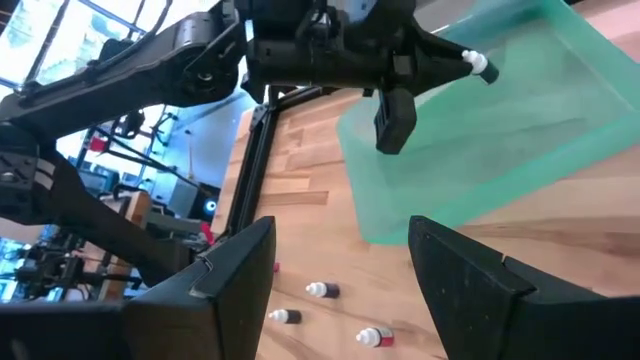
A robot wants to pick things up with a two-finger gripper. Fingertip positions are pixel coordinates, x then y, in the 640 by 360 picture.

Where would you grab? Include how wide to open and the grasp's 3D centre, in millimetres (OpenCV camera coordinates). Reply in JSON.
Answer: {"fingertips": [[327, 305], [330, 275]], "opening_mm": 39, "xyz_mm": [14, 145, 427]}

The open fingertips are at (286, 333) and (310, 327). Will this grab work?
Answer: No

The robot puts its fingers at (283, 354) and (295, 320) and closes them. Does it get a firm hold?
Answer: No

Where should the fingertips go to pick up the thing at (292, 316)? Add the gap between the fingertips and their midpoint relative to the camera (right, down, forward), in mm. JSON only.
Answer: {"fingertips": [[290, 297], [295, 338]], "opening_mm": 57, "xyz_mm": [-35, 195, 463]}

